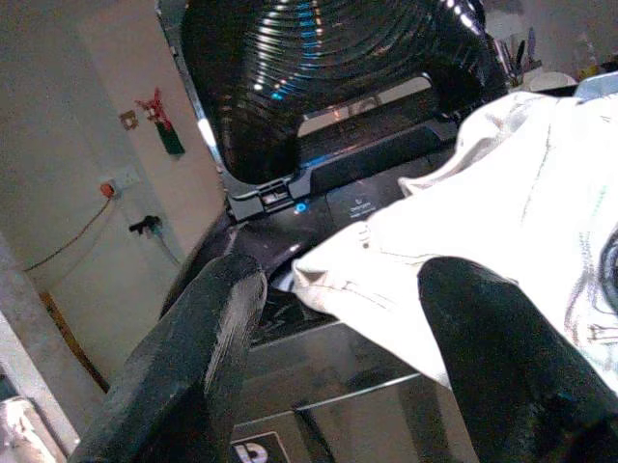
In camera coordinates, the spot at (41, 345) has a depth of 229 millimeters.
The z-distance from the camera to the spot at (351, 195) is 597 millimeters.
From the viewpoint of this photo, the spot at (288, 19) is 534 millimeters away.
